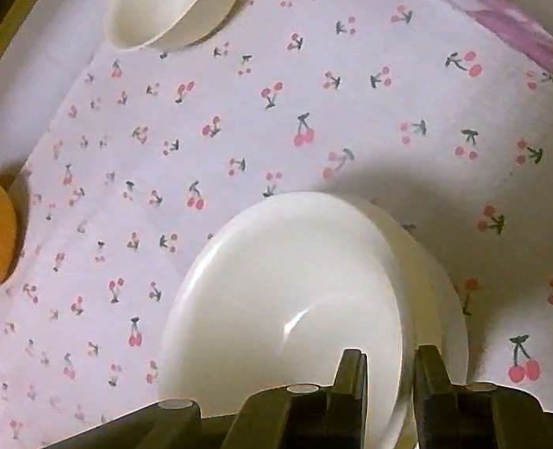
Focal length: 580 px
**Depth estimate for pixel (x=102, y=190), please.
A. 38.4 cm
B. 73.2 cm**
A. 38.4 cm

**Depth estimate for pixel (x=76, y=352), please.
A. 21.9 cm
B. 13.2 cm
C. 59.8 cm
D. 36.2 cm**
D. 36.2 cm

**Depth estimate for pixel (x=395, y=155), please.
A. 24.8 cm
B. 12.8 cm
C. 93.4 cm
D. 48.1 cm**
A. 24.8 cm

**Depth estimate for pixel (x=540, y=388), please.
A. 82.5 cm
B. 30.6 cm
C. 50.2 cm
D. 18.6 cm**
D. 18.6 cm

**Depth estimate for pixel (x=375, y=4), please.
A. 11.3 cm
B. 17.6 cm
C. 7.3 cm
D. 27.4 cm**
D. 27.4 cm

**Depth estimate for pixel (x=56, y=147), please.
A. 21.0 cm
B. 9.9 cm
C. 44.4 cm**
C. 44.4 cm

